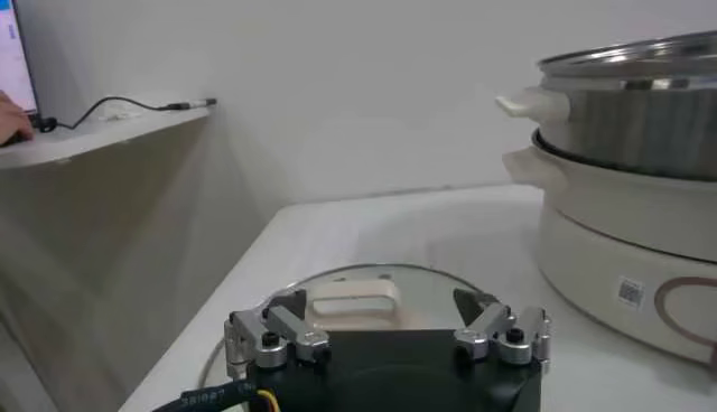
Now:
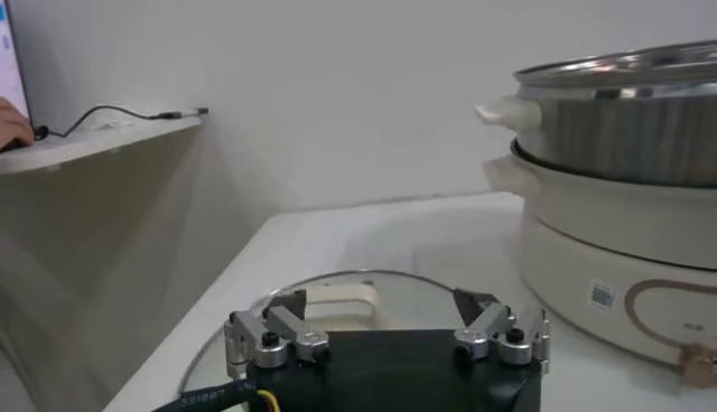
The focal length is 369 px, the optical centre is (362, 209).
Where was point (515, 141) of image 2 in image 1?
[537, 133]
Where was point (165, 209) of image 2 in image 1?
[174, 202]
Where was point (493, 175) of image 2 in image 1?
[514, 167]
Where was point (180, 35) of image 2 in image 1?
[188, 24]
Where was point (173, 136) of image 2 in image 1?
[181, 127]
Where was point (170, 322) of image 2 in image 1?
[181, 314]
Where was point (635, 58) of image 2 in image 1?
[664, 46]
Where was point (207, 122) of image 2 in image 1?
[216, 113]
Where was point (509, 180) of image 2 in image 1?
[531, 173]
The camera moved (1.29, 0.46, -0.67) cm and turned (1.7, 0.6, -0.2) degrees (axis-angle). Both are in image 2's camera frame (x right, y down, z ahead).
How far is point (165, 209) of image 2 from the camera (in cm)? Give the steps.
Match in image 1: (174, 202)
Lens distortion: small
With the camera's turn undone = (174, 202) rotated by (-1.7, -0.6, 0.2) degrees = (169, 212)
Disparity in x = 169 - 165 = 4 px, too small to triangulate
Depth by eye ≈ 76.4 cm
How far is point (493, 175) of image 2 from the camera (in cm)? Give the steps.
Match in image 1: (514, 167)
Lens distortion: small
With the camera's turn undone = (514, 167) rotated by (-1.7, -0.6, 0.2) degrees = (509, 179)
Disparity in x = 509 - 493 = 16 px
Pixels from centre = 509 - 362 = 147 px
Depth = (focal length * move right - pixels from centre * move ahead) / disparity = (369 * 1.29 - 147 * (-0.67)) / 16 = (476.01 - (-98.49)) / 16 = 574.5 / 16 = 35.9 cm
